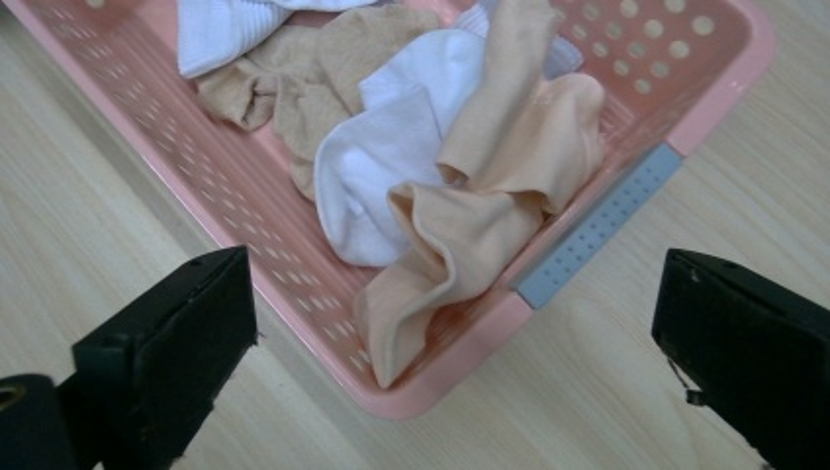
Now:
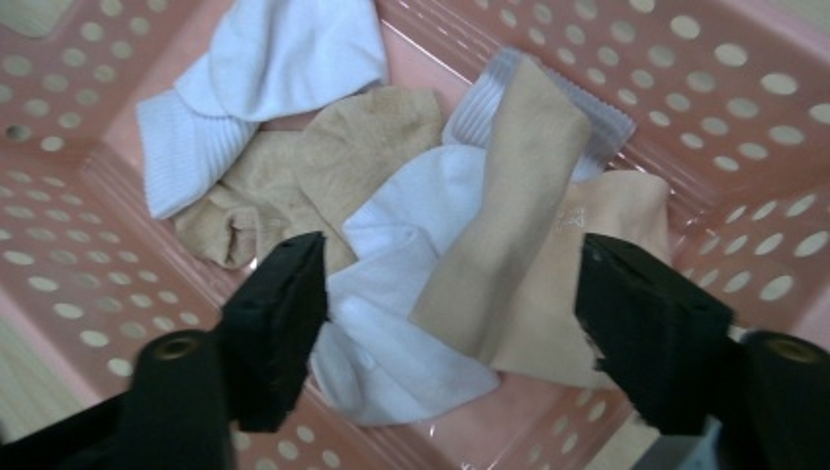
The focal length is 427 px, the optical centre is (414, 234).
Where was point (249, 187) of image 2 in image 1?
[271, 64]
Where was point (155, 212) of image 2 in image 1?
[184, 69]
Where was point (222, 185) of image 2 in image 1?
[247, 58]
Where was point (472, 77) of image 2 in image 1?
[465, 9]
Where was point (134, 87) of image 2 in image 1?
out of view
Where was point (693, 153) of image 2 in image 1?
[622, 80]
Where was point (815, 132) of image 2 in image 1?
[694, 43]
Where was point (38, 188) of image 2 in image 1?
[80, 27]
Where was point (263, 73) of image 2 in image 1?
out of view
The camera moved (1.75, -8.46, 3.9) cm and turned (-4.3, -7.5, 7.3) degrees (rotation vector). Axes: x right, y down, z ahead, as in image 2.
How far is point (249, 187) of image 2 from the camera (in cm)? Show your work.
Same point in image 1: (271, 64)
Lens distortion: small
Without the rotation = (271, 64) rotated by (4.3, 7.5, -7.3) degrees = (305, 49)
Shift in y = 49 - 187 = -138 px
Pixels from centre = 49 - 234 = -185 px
Depth = (focal length * move down - pixels from centre * move ahead) / shift = (427 * (-8.46) - (-185) * 3.9) / (-138) = (-3612.42 - (-721.5)) / (-138) = -2890.92 / (-138) = 20.9 cm
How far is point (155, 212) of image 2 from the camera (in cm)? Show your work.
Same point in image 1: (184, 69)
Lens distortion: small
Without the rotation = (184, 69) rotated by (4.3, 7.5, -7.3) degrees = (226, 69)
Shift in y = 69 - 212 = -143 px
Pixels from centre = 69 - 234 = -165 px
Depth = (focal length * move down - pixels from centre * move ahead) / shift = (427 * (-8.46) - (-165) * 3.9) / (-143) = (-3612.42 - (-643.5)) / (-143) = -2968.92 / (-143) = 20.8 cm
